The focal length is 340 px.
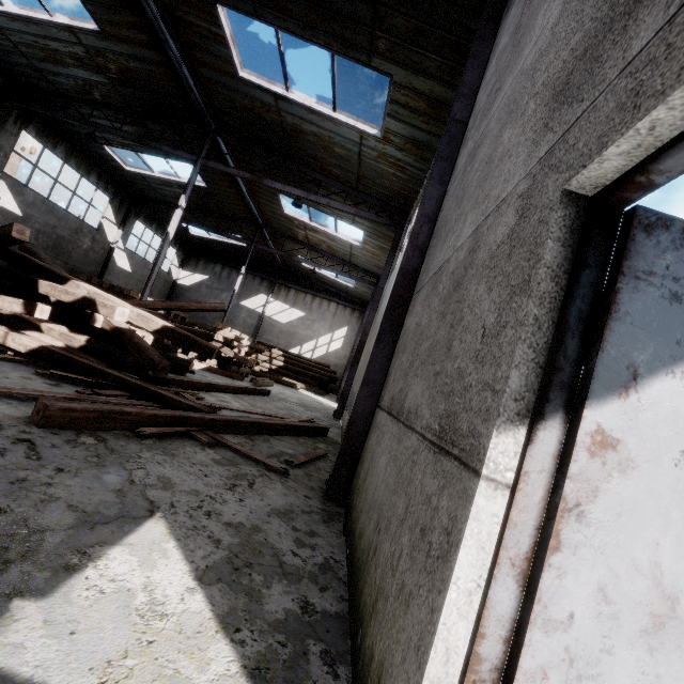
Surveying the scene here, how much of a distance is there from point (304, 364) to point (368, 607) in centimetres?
2181

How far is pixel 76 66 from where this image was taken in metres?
11.4

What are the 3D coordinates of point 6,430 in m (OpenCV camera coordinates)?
(-2.89, 0.76, 2.95)

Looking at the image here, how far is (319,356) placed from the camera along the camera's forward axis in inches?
1099

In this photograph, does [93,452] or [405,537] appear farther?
[93,452]

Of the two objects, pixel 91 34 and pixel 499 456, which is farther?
pixel 91 34

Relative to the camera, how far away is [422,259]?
13.6 feet

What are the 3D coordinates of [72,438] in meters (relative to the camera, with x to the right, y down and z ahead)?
(-2.54, 0.91, 3.21)

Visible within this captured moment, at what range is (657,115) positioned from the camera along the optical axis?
2.78 ft

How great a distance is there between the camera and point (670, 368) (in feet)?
3.43

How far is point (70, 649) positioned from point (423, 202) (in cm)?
459

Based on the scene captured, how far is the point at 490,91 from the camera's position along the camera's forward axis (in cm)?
344

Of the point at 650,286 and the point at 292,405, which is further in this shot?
the point at 292,405

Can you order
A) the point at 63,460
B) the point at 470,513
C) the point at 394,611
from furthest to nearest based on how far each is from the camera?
1. the point at 63,460
2. the point at 394,611
3. the point at 470,513

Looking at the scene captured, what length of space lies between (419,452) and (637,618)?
0.94 meters

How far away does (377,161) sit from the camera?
1064 centimetres

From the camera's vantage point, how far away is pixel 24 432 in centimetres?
302

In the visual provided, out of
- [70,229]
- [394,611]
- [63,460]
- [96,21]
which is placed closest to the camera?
[394,611]

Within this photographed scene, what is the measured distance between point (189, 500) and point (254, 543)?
701mm

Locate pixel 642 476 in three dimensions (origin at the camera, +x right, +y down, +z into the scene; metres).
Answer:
(0.89, 0.40, 1.01)

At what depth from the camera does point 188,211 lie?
823 inches

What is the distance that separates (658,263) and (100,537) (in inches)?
117

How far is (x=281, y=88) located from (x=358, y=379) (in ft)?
27.7
